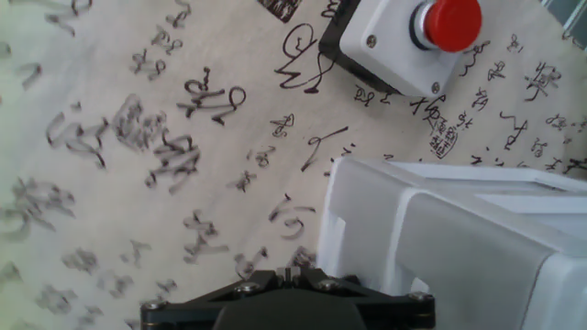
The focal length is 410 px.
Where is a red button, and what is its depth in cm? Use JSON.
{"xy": [453, 16], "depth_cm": 22.2}
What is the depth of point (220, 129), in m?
0.279
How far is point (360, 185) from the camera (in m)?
0.279
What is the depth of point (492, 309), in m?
0.164
